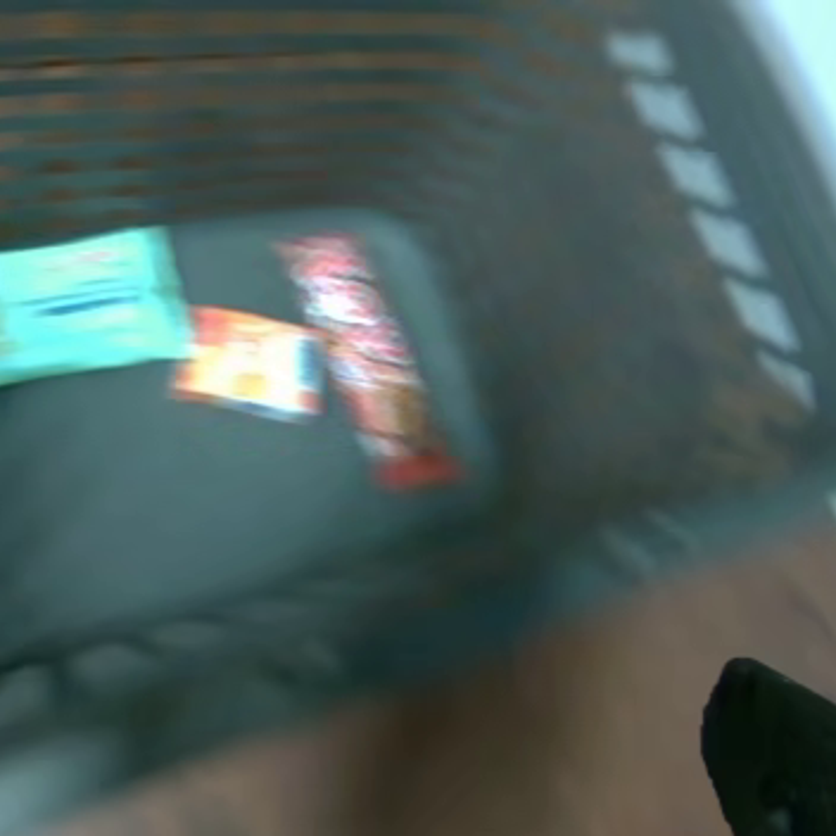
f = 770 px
the pale green packet left-right relation to gripper ... Left
gripper advance to level with the basket at column 115, row 535 ... 28 cm
lateral correction for the basket at column 115, row 535 ... Left
camera range to the pale green packet ... 43 cm
